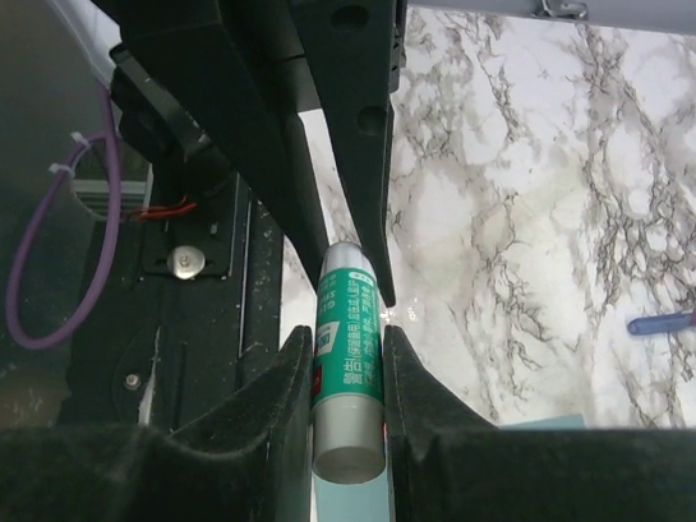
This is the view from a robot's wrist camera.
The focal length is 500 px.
What's the depth to the spot at (466,226)?
Along the camera's viewing axis, the spot at (466,226) is 46.0 cm out.
What distance separates the spot at (197,107) from the camera?
The estimated depth of the spot at (197,107) from the camera is 12.1 cm.
For the spot at (353,469) and the spot at (534,416), whose distance to the camera is larger?
Between the spot at (353,469) and the spot at (534,416), the one lying at greater depth is the spot at (534,416).
